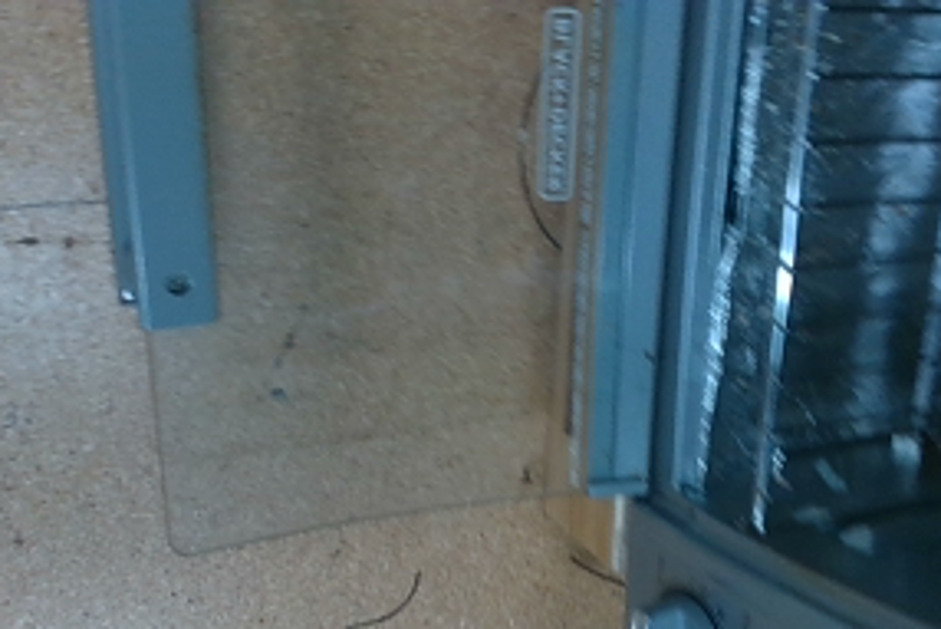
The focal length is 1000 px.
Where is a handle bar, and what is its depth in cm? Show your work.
Location: (152, 149)
Endpoints: (102, 167), (204, 157)
Size in pixels = sqrt((204 - 102)**2 + (167 - 157)**2) = 102 px
Real size ~ 3.1 cm
Distance from the camera = focal length * real size / size in pixels = 1000 * 3.1 / 102 = 30.4 cm
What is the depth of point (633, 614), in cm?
35.5
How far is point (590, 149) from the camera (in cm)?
34.0
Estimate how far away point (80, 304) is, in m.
0.358
